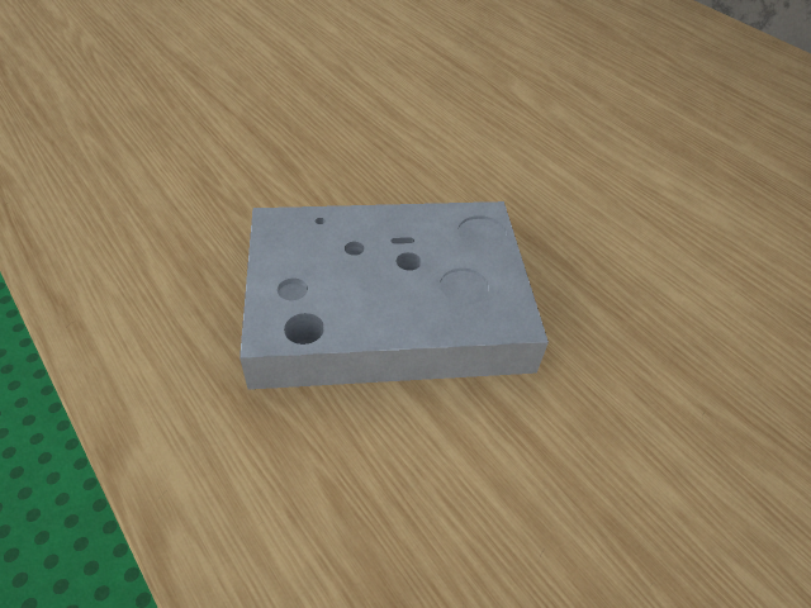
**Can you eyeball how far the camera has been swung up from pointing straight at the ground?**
41°.

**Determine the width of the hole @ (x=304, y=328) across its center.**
2.7 cm.

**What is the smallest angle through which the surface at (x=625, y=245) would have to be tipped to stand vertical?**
90°.

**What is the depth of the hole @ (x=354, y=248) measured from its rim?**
1.0 cm.

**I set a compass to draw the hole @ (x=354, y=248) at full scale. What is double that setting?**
1.5 cm.

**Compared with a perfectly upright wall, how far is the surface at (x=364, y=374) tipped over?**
0°.

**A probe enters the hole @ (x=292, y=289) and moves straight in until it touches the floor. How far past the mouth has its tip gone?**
0.6 cm.

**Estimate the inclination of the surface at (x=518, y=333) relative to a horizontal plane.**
0°.

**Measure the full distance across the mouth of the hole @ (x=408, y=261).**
1.9 cm.

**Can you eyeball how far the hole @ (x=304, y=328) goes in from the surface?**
3.1 cm.

